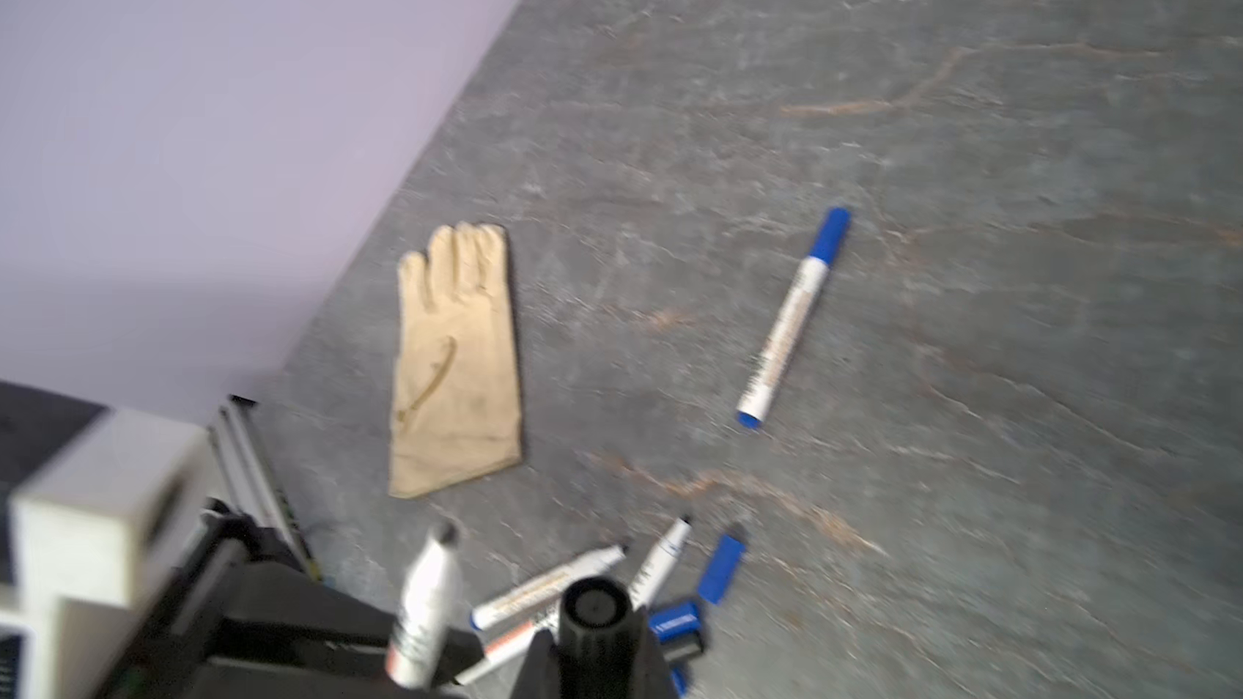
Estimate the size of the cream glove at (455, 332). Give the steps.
Real size: about 23.9 cm
Endpoints: (455, 228), (455, 482)
Size in pixels = 482 - 228 = 254 px
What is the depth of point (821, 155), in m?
0.330
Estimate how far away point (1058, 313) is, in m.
0.240
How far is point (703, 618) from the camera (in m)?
0.275
